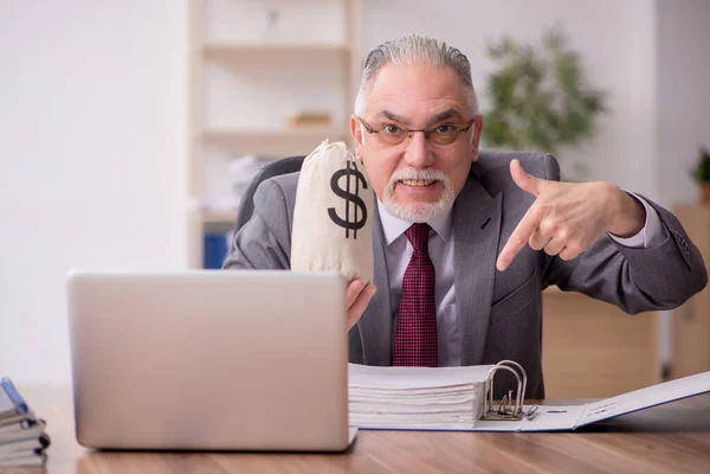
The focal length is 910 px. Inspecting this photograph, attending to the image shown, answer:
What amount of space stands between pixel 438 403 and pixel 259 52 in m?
3.41

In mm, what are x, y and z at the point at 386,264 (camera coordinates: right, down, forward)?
(64, 57, 1870)

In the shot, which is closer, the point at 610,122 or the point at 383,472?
the point at 383,472

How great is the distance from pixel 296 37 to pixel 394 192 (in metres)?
2.84

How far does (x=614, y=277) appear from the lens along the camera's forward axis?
192 cm

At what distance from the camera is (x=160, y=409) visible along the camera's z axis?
44.6 inches

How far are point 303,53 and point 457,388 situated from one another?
11.3 ft

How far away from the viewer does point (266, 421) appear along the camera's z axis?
112cm

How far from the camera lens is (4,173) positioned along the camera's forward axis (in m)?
4.57

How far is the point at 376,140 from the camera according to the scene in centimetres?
190

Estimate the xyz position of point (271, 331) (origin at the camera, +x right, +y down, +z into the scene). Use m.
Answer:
(-0.10, 0.11, 1.10)

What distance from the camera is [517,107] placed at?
14.8ft

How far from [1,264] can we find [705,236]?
12.1ft

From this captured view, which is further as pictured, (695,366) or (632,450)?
(695,366)

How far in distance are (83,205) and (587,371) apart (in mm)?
2652

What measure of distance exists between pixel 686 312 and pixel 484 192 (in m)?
3.51

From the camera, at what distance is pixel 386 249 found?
1.93 m

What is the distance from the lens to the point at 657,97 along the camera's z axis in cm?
506

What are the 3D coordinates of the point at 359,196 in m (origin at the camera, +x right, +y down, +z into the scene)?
(0.01, -0.06, 1.27)

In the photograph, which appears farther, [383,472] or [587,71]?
[587,71]

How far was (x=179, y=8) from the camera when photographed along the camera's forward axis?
464 cm
